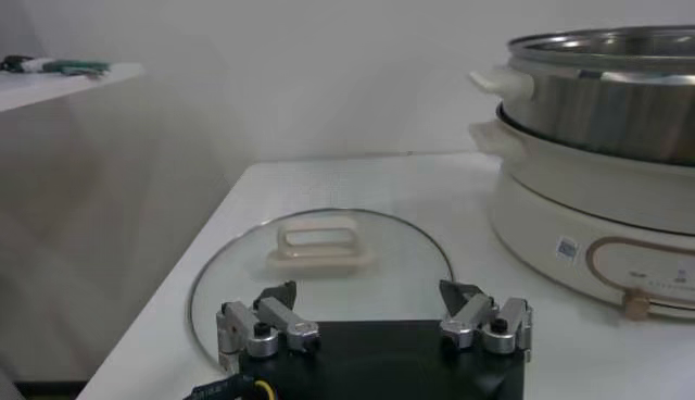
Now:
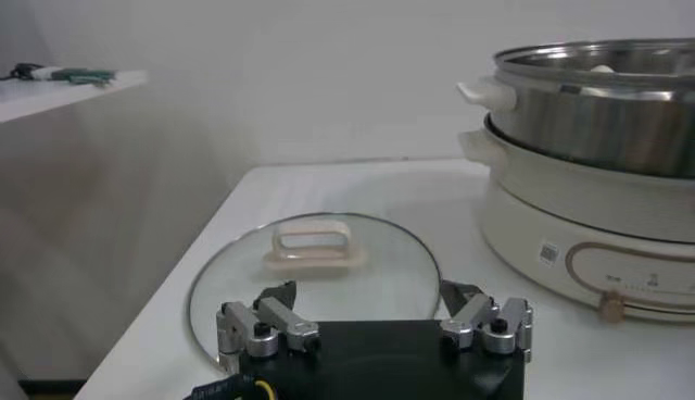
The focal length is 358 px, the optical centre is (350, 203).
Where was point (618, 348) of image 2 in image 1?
[643, 348]
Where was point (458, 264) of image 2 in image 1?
[471, 262]
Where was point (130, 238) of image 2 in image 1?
[129, 237]
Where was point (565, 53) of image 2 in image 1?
[581, 42]
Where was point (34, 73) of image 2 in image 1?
[24, 65]
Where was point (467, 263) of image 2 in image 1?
[479, 260]
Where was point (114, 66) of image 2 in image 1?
[108, 59]
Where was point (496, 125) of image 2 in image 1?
[510, 115]
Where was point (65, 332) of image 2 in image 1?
[64, 332]
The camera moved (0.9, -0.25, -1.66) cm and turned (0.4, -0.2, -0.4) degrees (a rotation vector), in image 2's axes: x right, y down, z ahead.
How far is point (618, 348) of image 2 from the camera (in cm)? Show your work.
In image 1: (643, 348)
Lens distortion: small
With the camera's turn undone = (643, 348) rotated by (-0.4, 0.2, 0.4) degrees = (645, 353)
Shift in x = 645 - 618 = 27 px
Pixels from centre = 645 - 350 = 295 px
Depth = (focal length * move right - pixels from centre * move ahead) / shift = (358 * 0.9 - 295 * (-1.66)) / 27 = (322.2 - (-489.7)) / 27 = 811.9 / 27 = 30.1 cm
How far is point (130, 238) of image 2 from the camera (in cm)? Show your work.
In image 1: (129, 237)
Lens distortion: small
With the camera's turn undone = (129, 237) rotated by (-0.4, 0.2, 0.4) degrees = (130, 238)
Shift in x = 130 - 130 = 0 px, too small to triangulate
Depth ~ 82.4 cm
